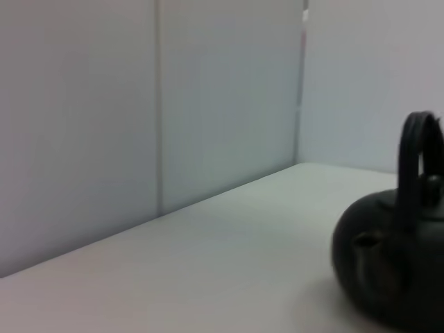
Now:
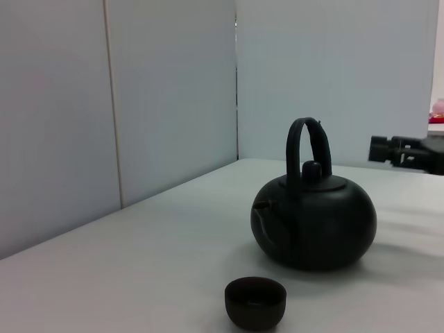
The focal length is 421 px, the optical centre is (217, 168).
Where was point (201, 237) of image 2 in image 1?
[257, 265]
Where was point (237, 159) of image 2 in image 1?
[294, 163]
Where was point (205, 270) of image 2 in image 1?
[266, 319]
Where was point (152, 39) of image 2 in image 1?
[207, 15]
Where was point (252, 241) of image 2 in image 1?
[328, 279]
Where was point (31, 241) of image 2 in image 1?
[46, 254]
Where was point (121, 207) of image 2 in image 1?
[159, 213]
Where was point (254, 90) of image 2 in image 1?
[321, 84]
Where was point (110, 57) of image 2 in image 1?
[155, 32]
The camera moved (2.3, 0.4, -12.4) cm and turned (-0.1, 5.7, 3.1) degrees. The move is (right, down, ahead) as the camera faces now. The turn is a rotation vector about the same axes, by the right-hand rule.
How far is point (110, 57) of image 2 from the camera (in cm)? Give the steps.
Match in image 1: (155, 32)
Lens distortion: small
Without the rotation = (155, 32) rotated by (0.1, -5.7, -3.1) degrees = (104, 33)
Disparity in y = 33 - 57 = -24 px
Pixels from centre = 33 - 168 = -135 px
Depth = (focal length * move down - pixels from centre * move ahead) / disparity = (421 * 0.4 - (-135) * (-12.4)) / (-24) = (168.4 - 1674) / (-24) = -1505.6 / (-24) = 62.7 cm
